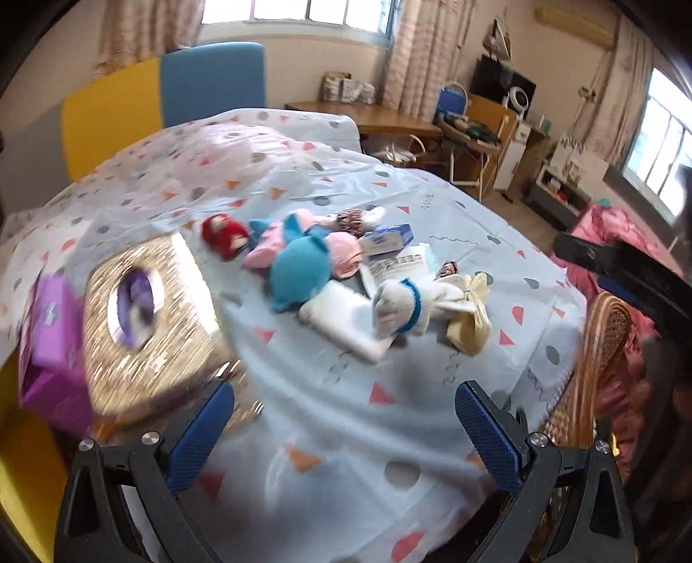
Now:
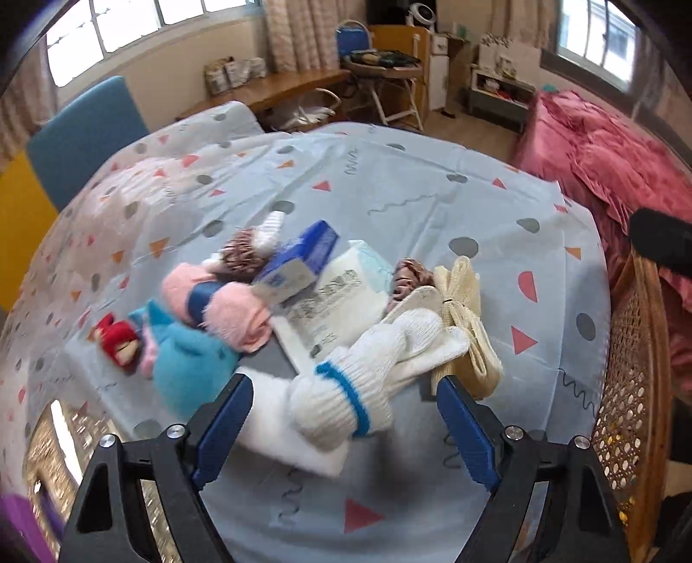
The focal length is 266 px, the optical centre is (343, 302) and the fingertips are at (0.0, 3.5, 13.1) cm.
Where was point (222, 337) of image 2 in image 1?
[332, 257]
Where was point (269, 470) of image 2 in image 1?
[325, 348]
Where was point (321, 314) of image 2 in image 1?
[396, 270]
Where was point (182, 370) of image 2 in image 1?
[314, 257]
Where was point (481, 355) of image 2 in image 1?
[480, 317]
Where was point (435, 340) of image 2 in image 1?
[459, 299]
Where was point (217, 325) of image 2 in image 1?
[329, 249]
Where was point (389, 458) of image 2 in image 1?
[409, 367]
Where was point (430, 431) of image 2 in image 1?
[437, 361]
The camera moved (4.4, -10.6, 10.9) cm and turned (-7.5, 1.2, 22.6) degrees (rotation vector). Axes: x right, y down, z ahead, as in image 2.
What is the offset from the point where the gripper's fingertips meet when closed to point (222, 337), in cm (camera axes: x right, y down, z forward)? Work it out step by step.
Same point in image 1: (332, 257)
Lens distortion: small
Without the rotation = (332, 257) rotated by (7.5, -1.2, -22.6) degrees = (302, 230)
Disparity in y = 230 - 337 = -107 px
Pixels from centre = 230 - 302 = -72 px
Depth = (focal length * move down - pixels from centre * move ahead) / disparity = (266 * (-10.6) - (-72) * 10.9) / (-107) = (-2819.6 - (-784.8)) / (-107) = -2034.8 / (-107) = 19.0 cm
Right of the camera ≈ -9.4 cm
Down from the camera ≈ 2.7 cm
From the fingertips = (right, down, depth) - fingertips = (-9.4, 2.7, 19.0) - (0.0, 3.5, 13.1) = (-9.4, -0.8, 5.9) cm
Between the fingers? no
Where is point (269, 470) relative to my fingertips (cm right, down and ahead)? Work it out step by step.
Same point in image 1: (325, 348)
Lens distortion: too large to triangulate
Depth ≈ 16.0 cm
Right of the camera ≈ -5.4 cm
Down from the camera ≈ 12.2 cm
From the fingertips = (right, down, depth) - fingertips = (-5.4, 12.2, 16.0) - (0.0, 3.5, 13.1) = (-5.4, 8.7, 2.9) cm
Between the fingers? no
